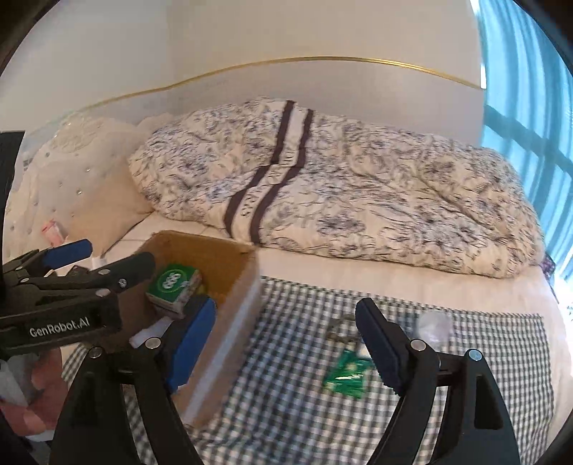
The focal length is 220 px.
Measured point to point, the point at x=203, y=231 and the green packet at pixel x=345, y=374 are 22.4 inches apart.
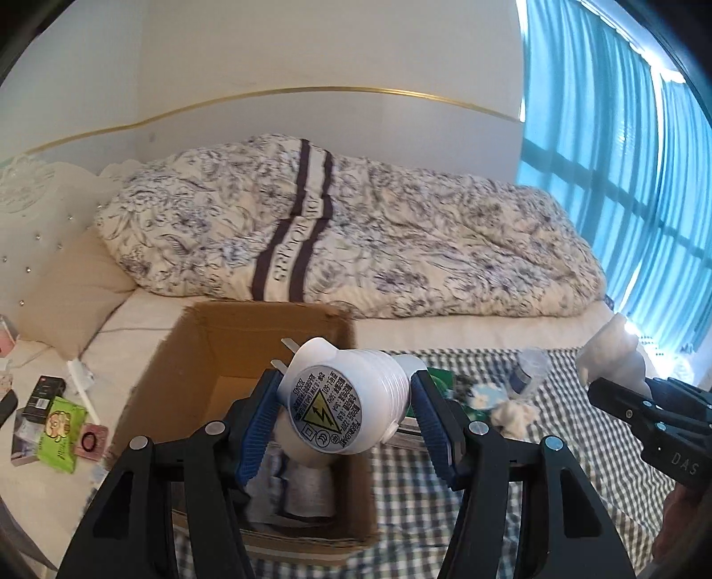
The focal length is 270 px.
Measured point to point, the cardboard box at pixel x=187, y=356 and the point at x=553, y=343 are 28.0 inches apart.
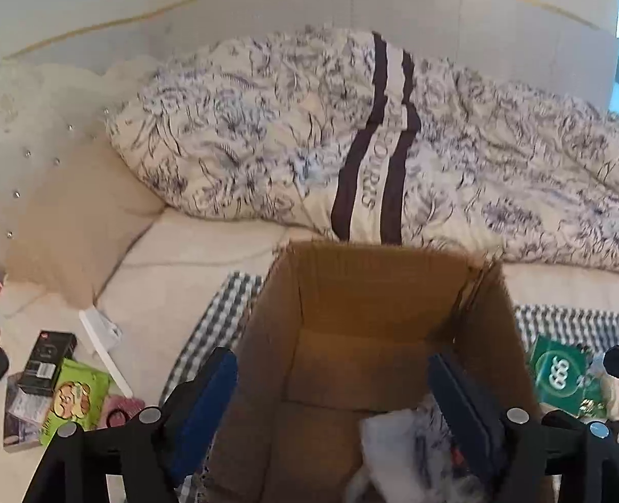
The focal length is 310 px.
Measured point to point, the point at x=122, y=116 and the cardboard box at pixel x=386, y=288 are 28.0 inches apart.
